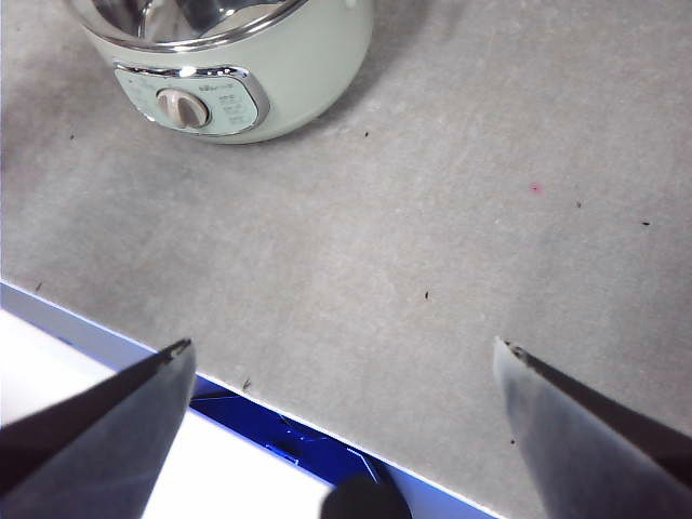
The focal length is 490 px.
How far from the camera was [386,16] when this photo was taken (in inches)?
19.58

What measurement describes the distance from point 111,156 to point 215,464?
30.5 cm

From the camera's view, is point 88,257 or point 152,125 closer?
point 88,257

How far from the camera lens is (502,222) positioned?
1.346 feet

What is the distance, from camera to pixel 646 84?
0.436m

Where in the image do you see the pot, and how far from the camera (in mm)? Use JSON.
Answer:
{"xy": [292, 77], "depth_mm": 383}

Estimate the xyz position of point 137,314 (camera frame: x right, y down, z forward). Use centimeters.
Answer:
(-18.6, 4.8, 42.1)

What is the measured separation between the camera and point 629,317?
372 mm

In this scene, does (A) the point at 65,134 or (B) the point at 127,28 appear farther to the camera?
(A) the point at 65,134

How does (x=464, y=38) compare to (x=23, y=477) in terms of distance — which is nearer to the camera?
(x=23, y=477)

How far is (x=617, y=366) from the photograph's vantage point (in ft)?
1.186

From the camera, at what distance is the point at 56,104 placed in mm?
507

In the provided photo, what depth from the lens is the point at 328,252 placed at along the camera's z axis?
0.420 m

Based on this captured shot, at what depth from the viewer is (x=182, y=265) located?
43.1 cm

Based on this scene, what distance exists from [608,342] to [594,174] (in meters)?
0.142

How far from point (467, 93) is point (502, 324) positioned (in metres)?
0.219

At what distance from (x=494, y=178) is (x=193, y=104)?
0.255 metres

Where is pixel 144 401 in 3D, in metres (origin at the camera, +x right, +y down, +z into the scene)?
(-0.043, 0.030, 0.100)
